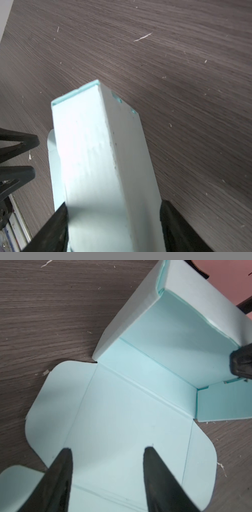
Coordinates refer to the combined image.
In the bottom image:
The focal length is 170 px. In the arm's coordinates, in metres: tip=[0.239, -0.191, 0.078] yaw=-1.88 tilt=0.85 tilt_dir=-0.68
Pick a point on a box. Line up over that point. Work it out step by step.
Box: at (119, 413)
Going straight down, the gripper lands at: (76, 444)
Error right in the picture ≈ 0.044 m
Error up in the picture ≈ 0.026 m
Picture right, in the arm's axes = (cos(yaw), sin(yaw)) = (cos(-1.88), sin(-1.88)) = (-0.304, -0.953)
Picture up, in the arm's axes = (-sin(yaw), cos(yaw)) = (0.953, -0.304)
Move = error right × picture right + error up × picture up = 0.044 × (-0.304, -0.953) + 0.026 × (0.953, -0.304) = (0.011, -0.050) m
Goal = tip + move = (0.239, -0.191) + (0.011, -0.050) = (0.250, -0.241) m
Length of the move = √(0.011² + (-0.050)²) = 0.051 m
Already lined up (within 0.02 m)? 0.051 ≥ 0.02, so no
